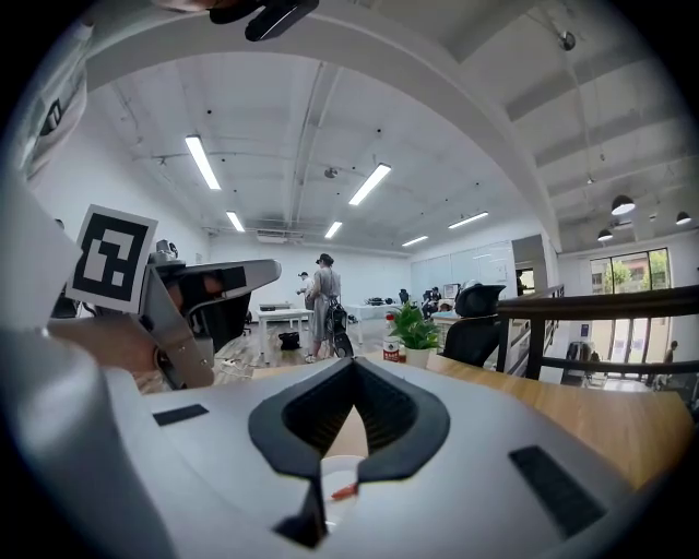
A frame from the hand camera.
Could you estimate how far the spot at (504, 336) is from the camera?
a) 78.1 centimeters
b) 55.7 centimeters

b

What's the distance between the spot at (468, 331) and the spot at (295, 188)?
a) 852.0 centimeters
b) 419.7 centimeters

b

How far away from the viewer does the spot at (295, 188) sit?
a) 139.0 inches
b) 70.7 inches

a

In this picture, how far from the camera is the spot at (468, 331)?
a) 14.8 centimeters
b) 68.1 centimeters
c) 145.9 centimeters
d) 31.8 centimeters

b

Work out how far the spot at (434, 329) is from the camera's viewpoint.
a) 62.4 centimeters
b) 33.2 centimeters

a

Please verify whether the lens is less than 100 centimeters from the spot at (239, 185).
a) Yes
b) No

b

